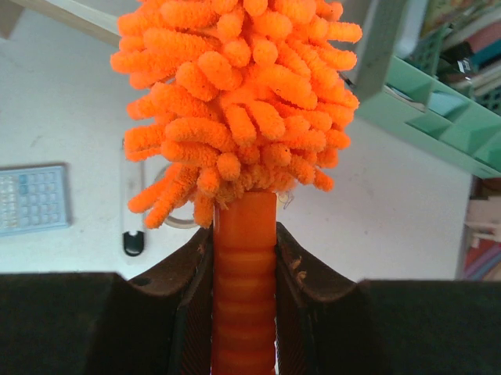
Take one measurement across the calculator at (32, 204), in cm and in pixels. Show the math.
Actual size ≈ 7.9 cm
Edges: (30, 167), (34, 231)
Size in pixels = √((34 − 30)² + (231 − 167)²) = 64 px
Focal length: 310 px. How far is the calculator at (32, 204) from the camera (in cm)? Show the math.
Depth = focal length × actual size ÷ size in pixels = 310 × 7.9 ÷ 64 = 38.3 cm
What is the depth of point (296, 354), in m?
0.071
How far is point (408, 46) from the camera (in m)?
0.475
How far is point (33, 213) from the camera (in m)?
0.380
